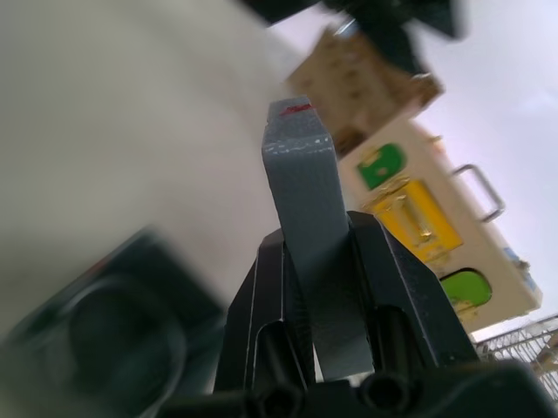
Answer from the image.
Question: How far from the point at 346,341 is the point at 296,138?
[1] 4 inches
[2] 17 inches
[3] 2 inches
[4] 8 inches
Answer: 3

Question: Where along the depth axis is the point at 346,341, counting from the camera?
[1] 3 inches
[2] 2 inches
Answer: 1

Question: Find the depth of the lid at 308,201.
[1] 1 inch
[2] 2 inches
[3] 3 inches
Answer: 3

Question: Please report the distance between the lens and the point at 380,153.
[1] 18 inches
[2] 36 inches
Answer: 1

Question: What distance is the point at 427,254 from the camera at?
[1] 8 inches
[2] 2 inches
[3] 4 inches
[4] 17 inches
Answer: 4

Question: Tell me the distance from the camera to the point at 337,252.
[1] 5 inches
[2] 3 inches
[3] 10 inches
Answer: 2

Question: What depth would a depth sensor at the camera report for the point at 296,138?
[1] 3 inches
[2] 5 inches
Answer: 1

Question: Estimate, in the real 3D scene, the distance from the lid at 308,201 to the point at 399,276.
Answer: 1 inch

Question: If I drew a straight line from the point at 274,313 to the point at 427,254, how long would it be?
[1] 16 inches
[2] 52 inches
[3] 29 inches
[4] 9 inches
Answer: 1

